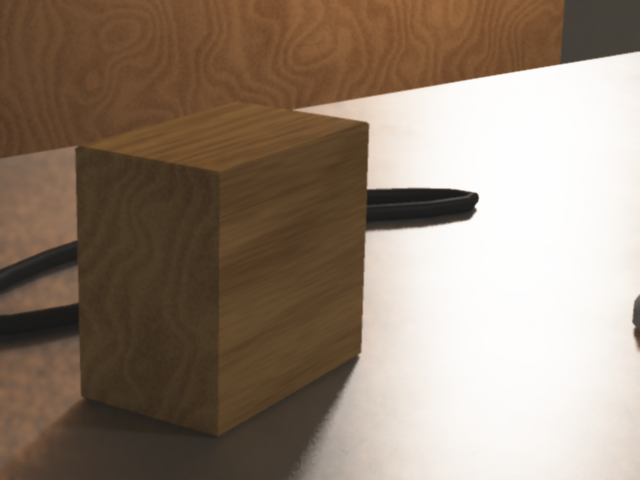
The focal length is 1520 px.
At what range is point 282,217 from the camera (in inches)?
13.36

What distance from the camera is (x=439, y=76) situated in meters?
1.132

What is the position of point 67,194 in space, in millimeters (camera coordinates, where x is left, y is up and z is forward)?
(87, 16, 522)

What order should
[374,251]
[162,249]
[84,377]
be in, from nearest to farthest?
[162,249]
[84,377]
[374,251]

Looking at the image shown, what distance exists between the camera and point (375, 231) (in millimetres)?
489

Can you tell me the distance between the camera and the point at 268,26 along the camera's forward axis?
100.5cm

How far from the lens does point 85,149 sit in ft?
1.094

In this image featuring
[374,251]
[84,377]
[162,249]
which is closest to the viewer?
[162,249]

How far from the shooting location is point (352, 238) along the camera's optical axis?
1.210 ft

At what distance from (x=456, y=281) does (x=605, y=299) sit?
1.70 inches

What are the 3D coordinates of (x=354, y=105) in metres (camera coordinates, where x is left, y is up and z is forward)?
(-0.015, 0.060, 0.677)

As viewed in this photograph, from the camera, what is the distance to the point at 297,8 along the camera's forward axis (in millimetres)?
1019

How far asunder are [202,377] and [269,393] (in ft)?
0.075

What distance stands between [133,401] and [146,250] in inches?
1.45

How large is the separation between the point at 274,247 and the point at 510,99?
0.379 metres

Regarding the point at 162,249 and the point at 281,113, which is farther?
the point at 281,113

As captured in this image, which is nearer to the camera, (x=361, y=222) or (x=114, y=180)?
(x=114, y=180)

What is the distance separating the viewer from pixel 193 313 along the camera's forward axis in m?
0.328

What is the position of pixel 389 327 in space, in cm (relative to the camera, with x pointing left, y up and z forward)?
(-1.8, -2.3, 40.3)

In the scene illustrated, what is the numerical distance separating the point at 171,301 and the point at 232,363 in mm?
19

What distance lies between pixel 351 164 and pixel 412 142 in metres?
0.251

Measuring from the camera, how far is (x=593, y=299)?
1.408 ft
